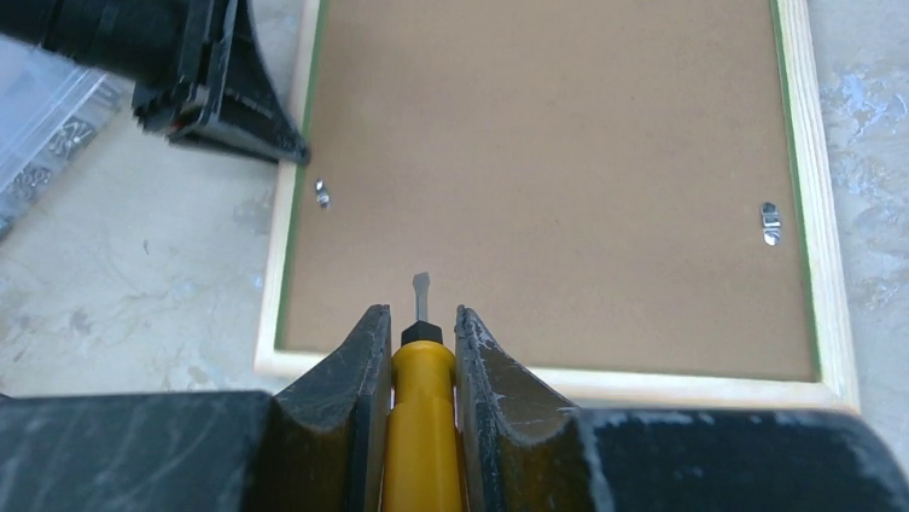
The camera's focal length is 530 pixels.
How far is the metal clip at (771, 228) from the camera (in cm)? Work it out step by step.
Physical size ≈ 2.4 cm
Edge pixels: (769, 203), (773, 244)
Size in pixels = √((773 - 769)² + (244 - 203)²) = 41 px
Depth = focal length · physical size / size in pixels = 530 · 2.4 / 41 = 31.0 cm
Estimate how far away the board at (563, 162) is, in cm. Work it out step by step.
Physical size ≈ 32.2 cm
Edge pixels: (314, 155), (827, 171)
Size in pixels = √((827 - 314)² + (171 - 155)²) = 513 px
Depth = focal length · physical size / size in pixels = 530 · 32.2 / 513 = 33.3 cm
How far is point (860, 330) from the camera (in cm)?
27.3
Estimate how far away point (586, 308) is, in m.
0.311
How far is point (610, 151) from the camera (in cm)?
32.7
